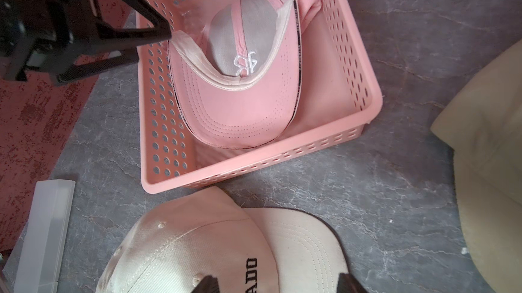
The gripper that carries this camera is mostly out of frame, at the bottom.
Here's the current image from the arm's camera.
What is the full left/right, up/down, forward/back move of the jaws toward the pink perforated basket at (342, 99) (millimetres)? Number only. Count left and up and forward as positive. Answer: [-80, 52, 200]
Question for the scene: gripper goes 51 mm ahead in its facing direction — is the beige cap at (502, 124) still beyond it? (Y/N) Answer: Y
Along the approach direction, how far is the pink brim past the fingertips (millimetres)? Number only. Answer: 216
Quick one: in the hand's frame, is the pink brim up or down from the tool line, and how far (millimetres)? Number only. Count up as positive. Answer: 25
What's the horizontal offset of the pink brim from the tool tip in this view (millimetres)? Number only. Positive means left. Answer: 62
What's the left-right and up-down distance between where the gripper is pointing and the beige cap at (502, 124) (millimetres)? Number only. Count left and up as positive. Answer: [-178, 48]
